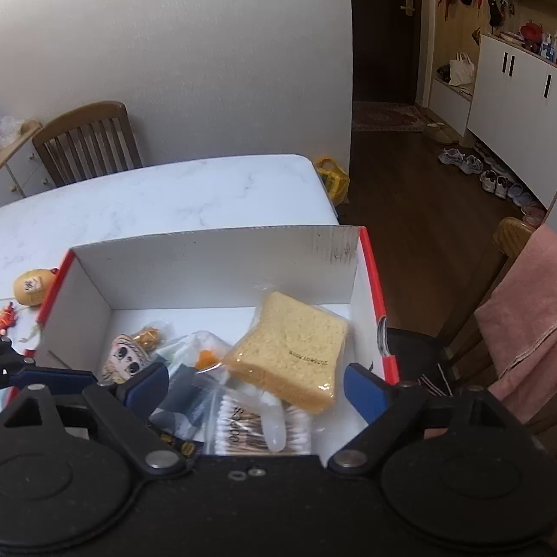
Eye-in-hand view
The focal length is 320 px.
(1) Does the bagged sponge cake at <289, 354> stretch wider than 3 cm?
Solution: yep
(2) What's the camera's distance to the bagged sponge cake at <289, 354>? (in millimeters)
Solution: 225
